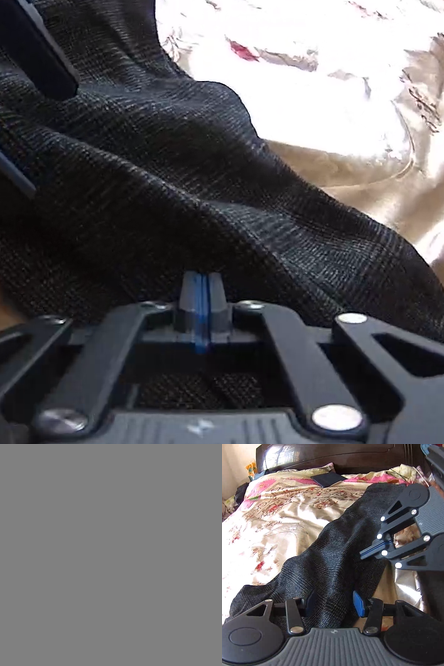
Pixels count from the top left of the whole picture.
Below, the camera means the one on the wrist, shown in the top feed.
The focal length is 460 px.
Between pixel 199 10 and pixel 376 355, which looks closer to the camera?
pixel 376 355

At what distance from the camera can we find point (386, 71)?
498 mm

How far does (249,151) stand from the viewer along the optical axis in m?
0.25

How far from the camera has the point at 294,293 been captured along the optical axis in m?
0.17

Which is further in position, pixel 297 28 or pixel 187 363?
pixel 297 28

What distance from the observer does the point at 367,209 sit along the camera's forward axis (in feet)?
0.97

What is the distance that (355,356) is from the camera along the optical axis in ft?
0.26

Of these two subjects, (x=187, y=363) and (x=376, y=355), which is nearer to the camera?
(x=376, y=355)

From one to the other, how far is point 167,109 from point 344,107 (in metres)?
0.19

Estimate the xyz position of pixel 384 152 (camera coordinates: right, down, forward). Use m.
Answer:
(0.125, -0.051, 0.342)

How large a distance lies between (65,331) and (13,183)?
78mm

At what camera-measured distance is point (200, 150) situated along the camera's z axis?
239 millimetres

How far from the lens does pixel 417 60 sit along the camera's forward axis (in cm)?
56.8

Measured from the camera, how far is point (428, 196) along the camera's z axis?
1.120 feet

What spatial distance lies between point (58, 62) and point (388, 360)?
16.2cm

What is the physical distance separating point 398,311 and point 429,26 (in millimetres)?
625
